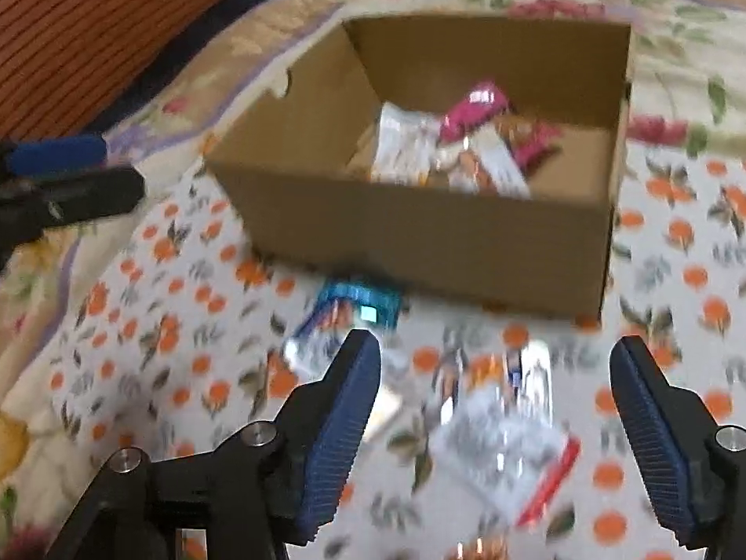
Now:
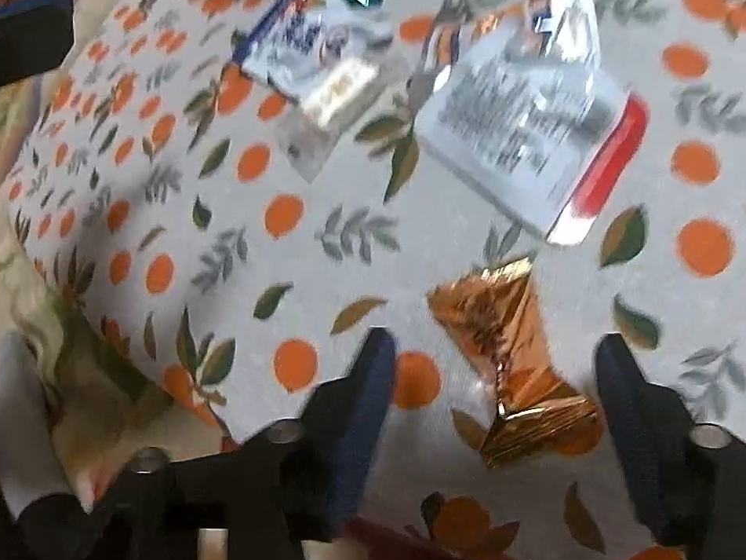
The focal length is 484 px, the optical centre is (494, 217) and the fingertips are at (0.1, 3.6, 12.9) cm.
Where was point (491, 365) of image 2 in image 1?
out of view
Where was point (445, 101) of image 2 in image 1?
[449, 433]
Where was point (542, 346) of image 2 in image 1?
out of view
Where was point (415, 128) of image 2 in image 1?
[429, 445]
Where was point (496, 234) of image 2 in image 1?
[484, 520]
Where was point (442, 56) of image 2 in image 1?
[446, 393]
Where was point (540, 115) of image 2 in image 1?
[511, 454]
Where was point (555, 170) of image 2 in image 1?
[521, 487]
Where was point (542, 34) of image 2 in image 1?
[514, 388]
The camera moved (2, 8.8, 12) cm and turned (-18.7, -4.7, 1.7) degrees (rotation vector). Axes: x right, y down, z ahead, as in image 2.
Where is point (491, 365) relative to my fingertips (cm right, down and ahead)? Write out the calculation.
In image 1: out of view, so can't triangulate
Depth ≈ 14.7 cm
Right of the camera ≈ -0.1 cm
Down from the camera ≈ 4.7 cm
From the fingertips = (right, down, depth) − fingertips = (-0.1, 4.7, 14.7) − (0.1, 3.6, 12.9) = (-0.2, 1.1, 1.8) cm
Between the fingers? maybe
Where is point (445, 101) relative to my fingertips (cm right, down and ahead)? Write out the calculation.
In image 1: (449, 433)
Lens distortion: too large to triangulate
Depth ≈ 20.0 cm
Right of the camera = (x − centre x) × depth / focal length = (445 − 494) × 20.0 / 484 = -2.0 cm
Down from the camera = (y − centre y) × depth / focal length = (101 − 217) × 20.0 / 484 = -4.8 cm
From the fingertips = (right, down, depth) − fingertips = (-2.0, -4.8, 20.0) − (0.1, 3.6, 12.9) = (-2.1, -8.4, 7.1) cm
Between the fingers? no
